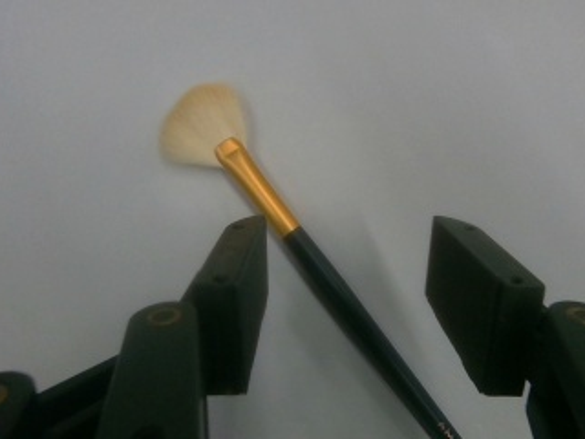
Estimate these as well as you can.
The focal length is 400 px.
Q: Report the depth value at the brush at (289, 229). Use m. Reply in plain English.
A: The brush at (289, 229) appears at a camera distance of 0.122 m.
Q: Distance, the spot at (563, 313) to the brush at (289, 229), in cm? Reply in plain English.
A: The straight-line distance between the spot at (563, 313) and the brush at (289, 229) is 7.5 cm.
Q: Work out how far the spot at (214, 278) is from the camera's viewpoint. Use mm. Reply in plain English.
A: The camera is separated from the spot at (214, 278) by 72 mm.
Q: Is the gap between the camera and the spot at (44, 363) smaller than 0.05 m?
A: no
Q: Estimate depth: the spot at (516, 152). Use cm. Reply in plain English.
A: The spot at (516, 152) lies at roughly 14.0 cm from the camera.
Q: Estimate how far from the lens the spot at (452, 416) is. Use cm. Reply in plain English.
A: The camera sees the spot at (452, 416) at a depth of 12.0 cm.
